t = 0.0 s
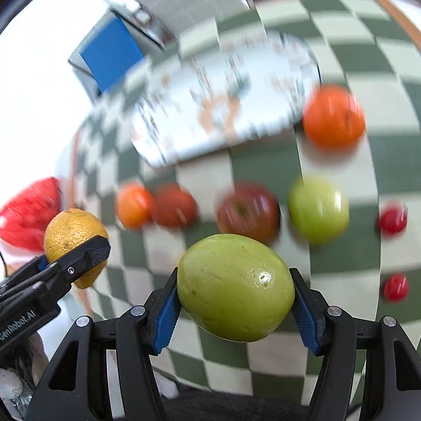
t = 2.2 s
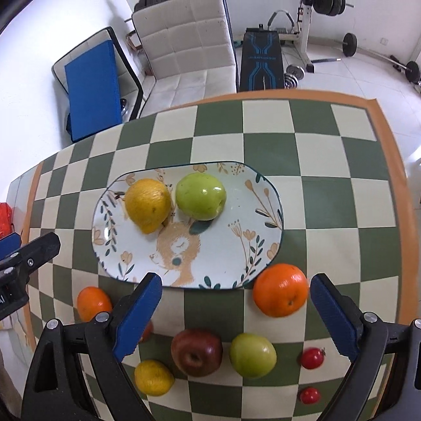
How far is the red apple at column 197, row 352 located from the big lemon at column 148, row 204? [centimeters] I'd say 17.5 centimeters.
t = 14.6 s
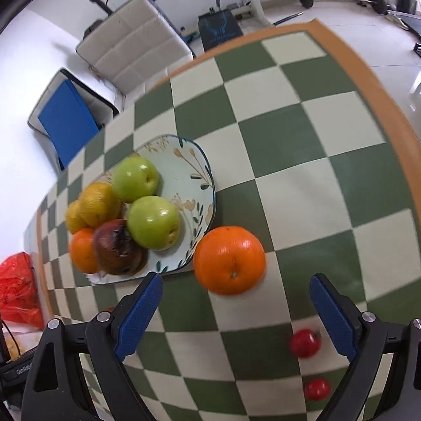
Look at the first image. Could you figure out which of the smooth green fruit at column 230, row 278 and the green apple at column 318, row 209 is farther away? The green apple.
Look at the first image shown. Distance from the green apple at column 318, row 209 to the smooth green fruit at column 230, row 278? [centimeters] About 10.4 centimeters, straight-line.
